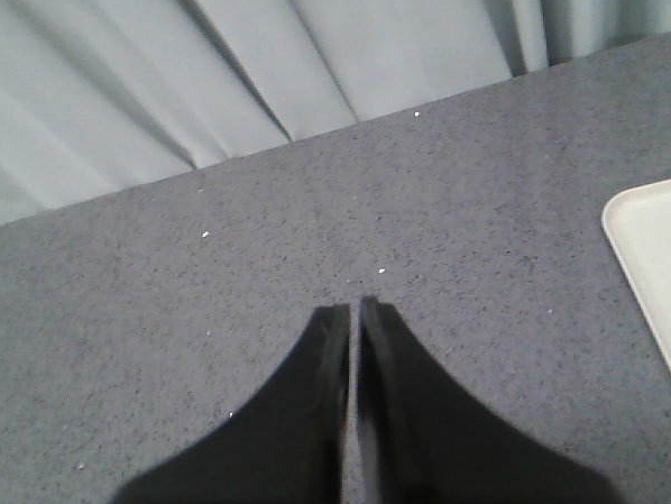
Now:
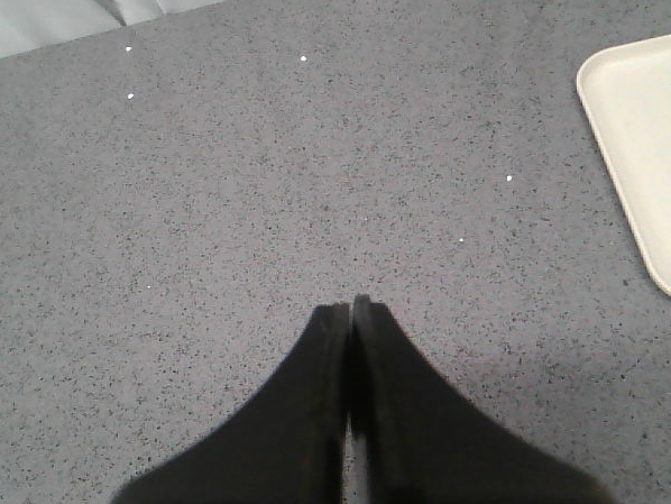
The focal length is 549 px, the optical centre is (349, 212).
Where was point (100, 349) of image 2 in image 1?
hidden
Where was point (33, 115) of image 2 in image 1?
[119, 253]
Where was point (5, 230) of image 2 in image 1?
[98, 363]
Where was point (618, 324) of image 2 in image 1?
[662, 455]
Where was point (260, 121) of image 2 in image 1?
[320, 257]
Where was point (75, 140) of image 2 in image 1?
[157, 277]
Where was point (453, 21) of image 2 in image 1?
[486, 162]
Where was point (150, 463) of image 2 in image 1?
out of view
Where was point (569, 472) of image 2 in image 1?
on the gripper
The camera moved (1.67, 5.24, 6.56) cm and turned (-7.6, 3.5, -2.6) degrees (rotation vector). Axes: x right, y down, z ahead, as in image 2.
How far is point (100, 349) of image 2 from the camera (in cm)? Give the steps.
Same point in image 1: hidden, so can't triangulate
Depth ≈ 43.0 cm
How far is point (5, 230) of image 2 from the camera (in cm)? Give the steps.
Same point in image 1: (98, 363)
Lens distortion: small
With the camera's turn undone = (98, 363) rotated by (7.6, -3.5, 2.6) degrees = (58, 278)
Disparity in x = 58 - 5 = 53 px
Pixels from centre = 58 - 349 = -291 px
Depth = (focal length × move right - pixels from centre × move ahead) / disparity = (549 × 1.67 - (-291) × 6.56) / 53 = (916.83 - (-1908.96)) / 53 = 2825.79 / 53 = 53.3 cm
